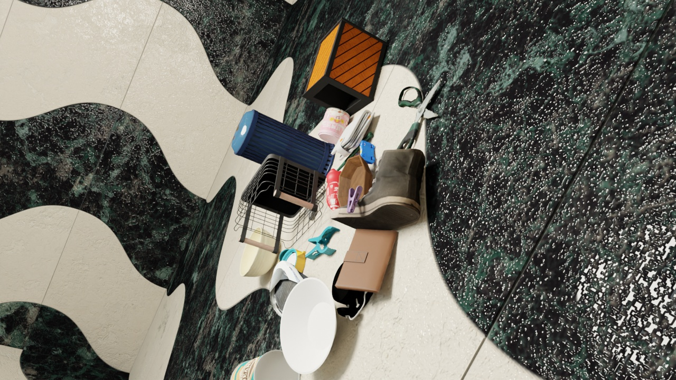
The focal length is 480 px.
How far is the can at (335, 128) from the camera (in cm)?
127.8
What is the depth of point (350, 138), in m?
1.123
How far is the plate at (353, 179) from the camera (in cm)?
103.5
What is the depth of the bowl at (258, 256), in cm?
141.8
